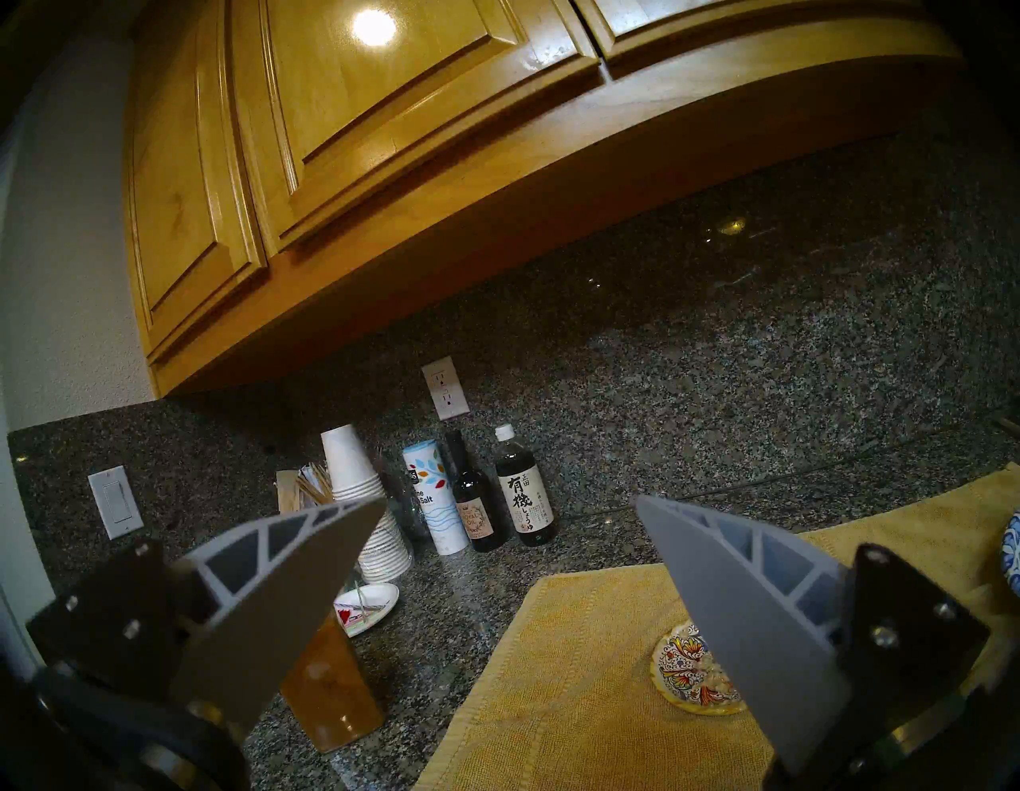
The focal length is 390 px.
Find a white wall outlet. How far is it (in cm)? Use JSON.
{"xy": [440, 374], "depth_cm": 73.6}
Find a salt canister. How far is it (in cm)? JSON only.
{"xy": [423, 459], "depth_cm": 70.2}
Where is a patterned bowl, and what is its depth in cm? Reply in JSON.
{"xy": [685, 671], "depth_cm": 28.1}
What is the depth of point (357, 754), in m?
0.295
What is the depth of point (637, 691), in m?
0.285
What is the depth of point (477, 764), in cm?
25.7
